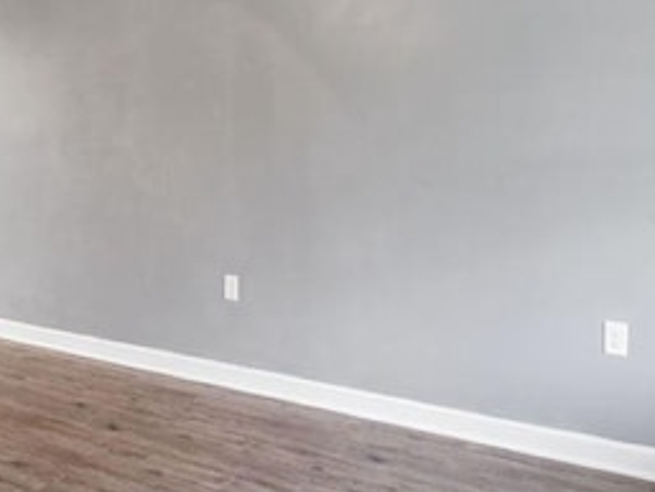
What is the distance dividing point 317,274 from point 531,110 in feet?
3.90

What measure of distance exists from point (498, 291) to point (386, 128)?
83cm

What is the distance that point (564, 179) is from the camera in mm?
3366

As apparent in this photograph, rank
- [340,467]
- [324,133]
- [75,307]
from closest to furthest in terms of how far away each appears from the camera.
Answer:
[340,467] → [324,133] → [75,307]

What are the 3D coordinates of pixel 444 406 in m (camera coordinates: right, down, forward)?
(0.47, 0.67, 3.67)

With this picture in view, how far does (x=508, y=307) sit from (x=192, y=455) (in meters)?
1.38

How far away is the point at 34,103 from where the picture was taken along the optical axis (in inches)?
190

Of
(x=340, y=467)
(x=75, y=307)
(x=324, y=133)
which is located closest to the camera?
(x=340, y=467)

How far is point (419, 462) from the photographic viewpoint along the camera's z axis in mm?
3345

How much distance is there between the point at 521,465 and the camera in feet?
11.1

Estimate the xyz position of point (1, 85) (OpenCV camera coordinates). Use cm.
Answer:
(-201, -99, 497)

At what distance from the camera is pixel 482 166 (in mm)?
3515

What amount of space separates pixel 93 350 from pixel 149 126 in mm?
1322

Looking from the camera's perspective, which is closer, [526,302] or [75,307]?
[526,302]

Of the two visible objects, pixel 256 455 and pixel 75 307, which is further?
pixel 75 307

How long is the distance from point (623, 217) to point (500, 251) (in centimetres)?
47

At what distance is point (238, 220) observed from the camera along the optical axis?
415cm

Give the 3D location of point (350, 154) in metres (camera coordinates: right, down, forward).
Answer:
(0.09, -0.41, 3.80)

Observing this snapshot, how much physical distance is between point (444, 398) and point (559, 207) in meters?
0.93

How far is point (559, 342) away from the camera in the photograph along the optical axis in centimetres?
341

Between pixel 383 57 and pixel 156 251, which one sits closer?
pixel 383 57

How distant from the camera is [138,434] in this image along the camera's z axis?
3.48m

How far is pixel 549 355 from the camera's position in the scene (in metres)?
3.44
